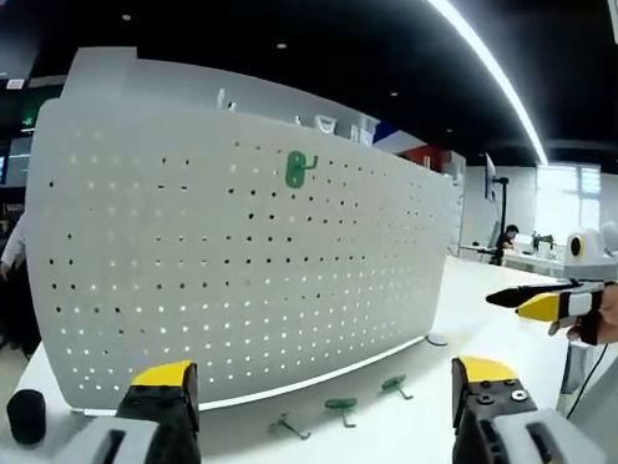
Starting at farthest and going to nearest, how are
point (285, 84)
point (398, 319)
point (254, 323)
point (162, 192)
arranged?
point (285, 84) > point (398, 319) > point (254, 323) > point (162, 192)

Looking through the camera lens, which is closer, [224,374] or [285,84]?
[224,374]

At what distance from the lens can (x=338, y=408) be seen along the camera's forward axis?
12.20 inches

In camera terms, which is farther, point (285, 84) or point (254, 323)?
point (285, 84)

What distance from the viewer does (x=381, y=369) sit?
0.414 meters

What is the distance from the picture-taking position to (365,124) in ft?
9.482

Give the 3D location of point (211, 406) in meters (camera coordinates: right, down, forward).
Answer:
(-0.135, 0.231, 0.281)

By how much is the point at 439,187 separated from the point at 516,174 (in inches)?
225.68

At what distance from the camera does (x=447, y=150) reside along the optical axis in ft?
14.532

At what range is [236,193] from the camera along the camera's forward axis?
0.279 meters

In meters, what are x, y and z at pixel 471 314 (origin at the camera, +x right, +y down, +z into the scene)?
(0.501, 0.254, 0.675)

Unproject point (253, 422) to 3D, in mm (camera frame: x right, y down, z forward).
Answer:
(-75, 242, 269)

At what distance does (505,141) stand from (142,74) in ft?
18.483

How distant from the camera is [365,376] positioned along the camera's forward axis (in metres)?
0.395

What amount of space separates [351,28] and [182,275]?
264.1cm

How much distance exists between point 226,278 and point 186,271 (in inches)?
1.85

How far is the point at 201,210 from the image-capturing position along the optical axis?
26.0 centimetres

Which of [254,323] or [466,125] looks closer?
[254,323]

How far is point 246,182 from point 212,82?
111.69 inches

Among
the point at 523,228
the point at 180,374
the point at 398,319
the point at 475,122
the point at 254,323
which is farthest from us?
the point at 523,228

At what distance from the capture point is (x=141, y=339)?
9.15 inches

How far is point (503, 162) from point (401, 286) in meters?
5.797

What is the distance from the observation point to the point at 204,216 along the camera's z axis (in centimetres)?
26.3
